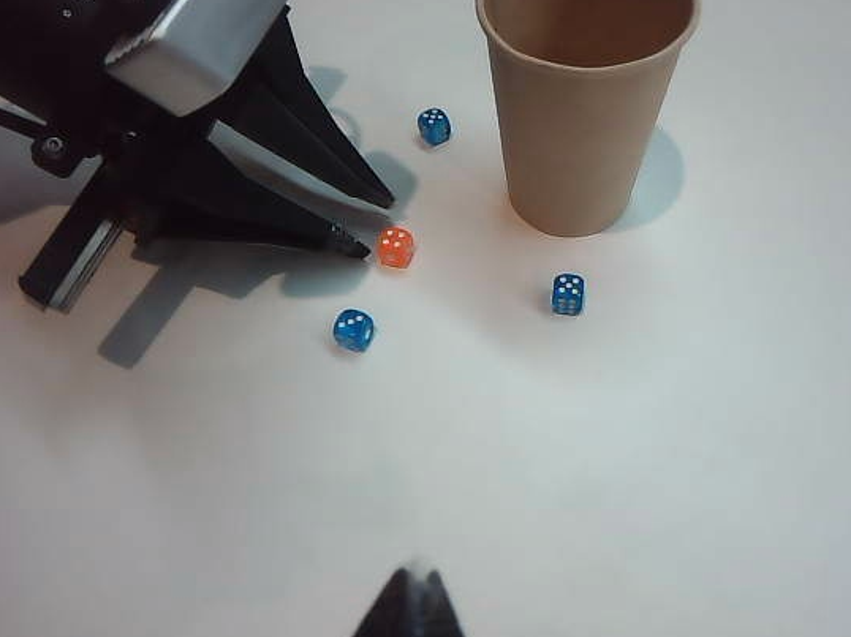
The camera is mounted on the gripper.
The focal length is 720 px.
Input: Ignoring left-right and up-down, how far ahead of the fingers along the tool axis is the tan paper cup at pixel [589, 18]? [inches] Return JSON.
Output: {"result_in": 9.1}
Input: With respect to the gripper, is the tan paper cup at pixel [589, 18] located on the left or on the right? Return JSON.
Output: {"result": "right"}
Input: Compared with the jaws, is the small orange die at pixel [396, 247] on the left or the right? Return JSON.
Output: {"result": "left"}
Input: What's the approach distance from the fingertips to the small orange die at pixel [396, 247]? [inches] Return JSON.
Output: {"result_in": 7.5}
